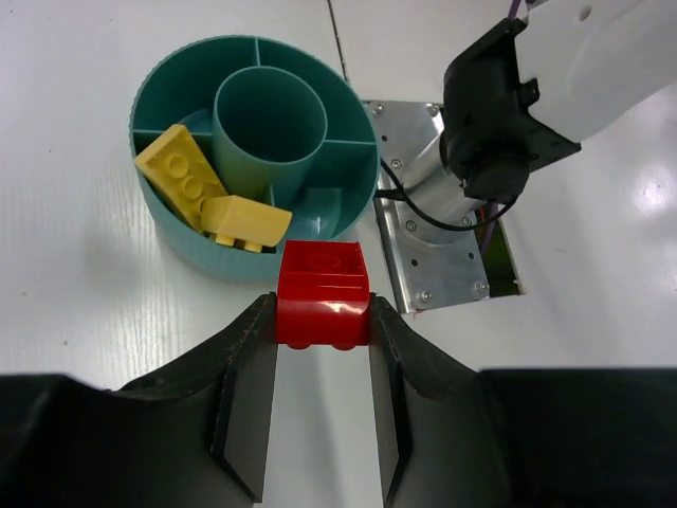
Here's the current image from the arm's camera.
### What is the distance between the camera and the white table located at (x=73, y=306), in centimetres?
27 cm

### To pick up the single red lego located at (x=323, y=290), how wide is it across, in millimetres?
32 mm

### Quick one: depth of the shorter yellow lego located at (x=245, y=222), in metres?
0.21 m

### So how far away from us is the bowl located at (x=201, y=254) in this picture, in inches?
9 in

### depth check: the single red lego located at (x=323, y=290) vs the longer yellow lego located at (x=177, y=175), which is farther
The longer yellow lego

